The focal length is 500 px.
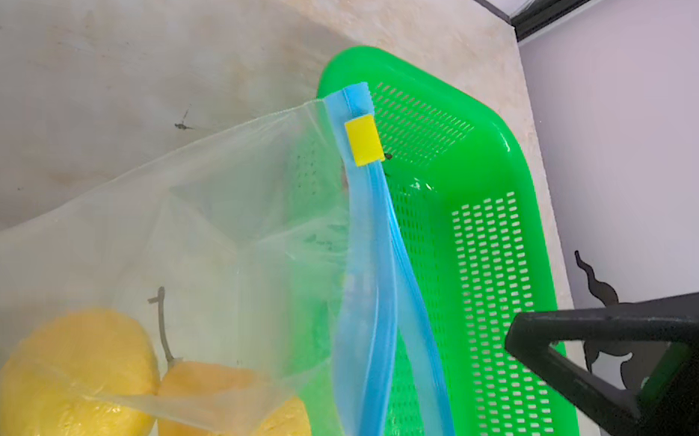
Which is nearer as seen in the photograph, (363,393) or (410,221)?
(363,393)

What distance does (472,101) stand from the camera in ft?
1.500

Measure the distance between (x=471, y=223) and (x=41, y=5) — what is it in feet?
1.322

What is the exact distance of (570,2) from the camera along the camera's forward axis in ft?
2.572

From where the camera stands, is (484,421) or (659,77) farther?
(659,77)

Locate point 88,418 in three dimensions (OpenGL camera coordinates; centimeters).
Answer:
(-9.7, -7.0, -19.1)

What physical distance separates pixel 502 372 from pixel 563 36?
56.5 cm

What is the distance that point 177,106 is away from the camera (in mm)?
360

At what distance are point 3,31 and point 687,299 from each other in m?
0.367

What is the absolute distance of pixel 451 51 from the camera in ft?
2.129

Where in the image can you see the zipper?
(376, 283)

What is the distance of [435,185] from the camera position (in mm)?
535

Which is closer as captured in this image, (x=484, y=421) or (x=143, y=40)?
(x=143, y=40)

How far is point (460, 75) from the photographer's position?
645 mm

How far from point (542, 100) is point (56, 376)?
0.797 m

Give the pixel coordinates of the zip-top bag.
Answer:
[230, 219]

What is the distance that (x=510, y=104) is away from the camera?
727mm

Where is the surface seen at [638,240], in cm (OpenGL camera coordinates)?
(41.2, -3.0, -70.1)

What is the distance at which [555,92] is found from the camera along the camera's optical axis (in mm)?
805
